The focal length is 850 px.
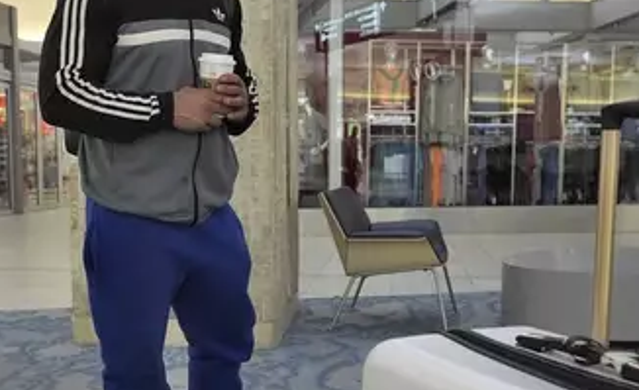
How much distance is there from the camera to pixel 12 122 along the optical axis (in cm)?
1337

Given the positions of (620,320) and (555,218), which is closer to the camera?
(620,320)

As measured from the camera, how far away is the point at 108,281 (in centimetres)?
194

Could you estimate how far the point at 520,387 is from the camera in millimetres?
1154

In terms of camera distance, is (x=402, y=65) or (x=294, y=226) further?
(x=402, y=65)

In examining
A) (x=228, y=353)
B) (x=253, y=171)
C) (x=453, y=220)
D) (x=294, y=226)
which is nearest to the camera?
(x=228, y=353)

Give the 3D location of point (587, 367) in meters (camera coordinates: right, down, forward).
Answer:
(0.39, 0.25, 1.27)

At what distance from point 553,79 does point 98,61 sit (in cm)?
947

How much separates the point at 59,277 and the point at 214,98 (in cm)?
497

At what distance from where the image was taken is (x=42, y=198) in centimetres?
1468

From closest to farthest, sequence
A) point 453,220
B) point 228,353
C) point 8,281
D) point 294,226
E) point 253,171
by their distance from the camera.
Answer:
point 228,353 < point 253,171 < point 294,226 < point 8,281 < point 453,220

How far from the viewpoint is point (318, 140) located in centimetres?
987

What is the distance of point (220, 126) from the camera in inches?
77.9

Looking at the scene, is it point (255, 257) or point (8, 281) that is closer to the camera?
point (255, 257)

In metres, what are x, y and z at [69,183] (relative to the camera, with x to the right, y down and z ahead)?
(-1.17, -0.06, 3.92)

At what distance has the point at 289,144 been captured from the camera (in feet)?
15.2

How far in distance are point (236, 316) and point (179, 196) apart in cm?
38

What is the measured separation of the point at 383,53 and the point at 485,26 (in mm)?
1286

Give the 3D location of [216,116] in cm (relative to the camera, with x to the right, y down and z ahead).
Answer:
(-23, -17, 184)

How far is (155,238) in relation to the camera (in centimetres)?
193

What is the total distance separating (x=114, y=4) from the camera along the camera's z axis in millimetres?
1924

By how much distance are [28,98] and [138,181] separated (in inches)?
524

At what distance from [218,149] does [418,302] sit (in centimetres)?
344
